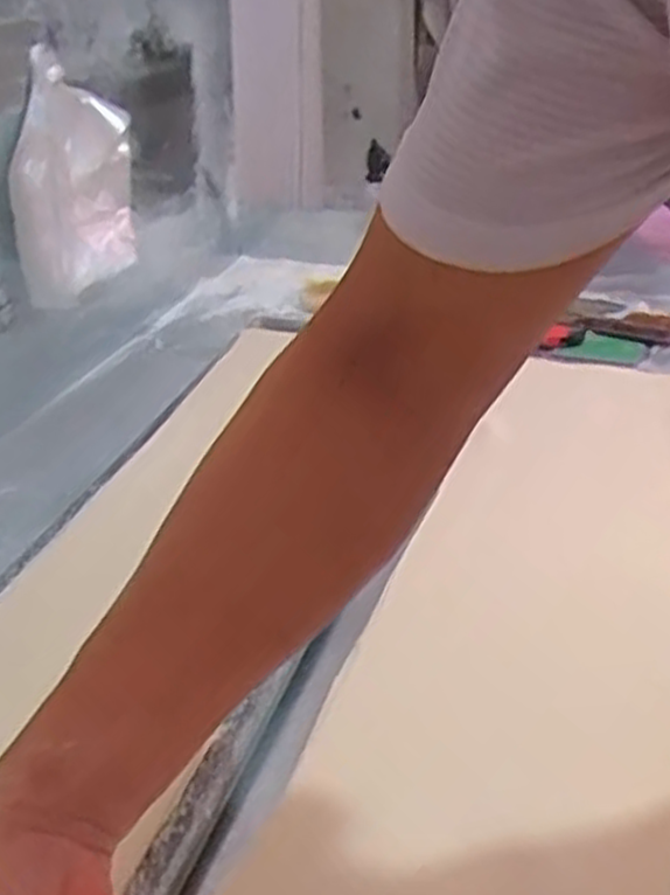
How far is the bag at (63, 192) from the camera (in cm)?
102.8
